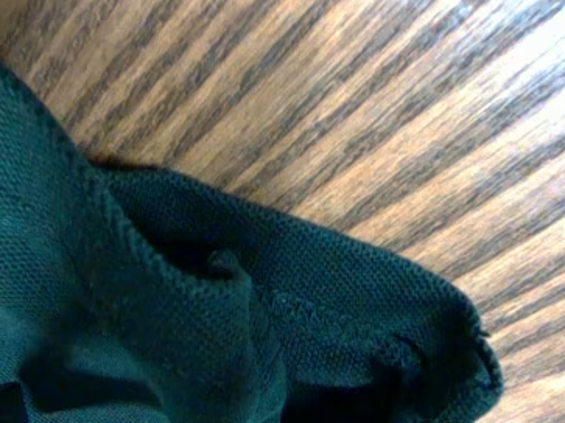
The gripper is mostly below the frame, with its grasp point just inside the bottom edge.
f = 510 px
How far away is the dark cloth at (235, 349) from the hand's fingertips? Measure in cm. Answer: 3.0 cm.
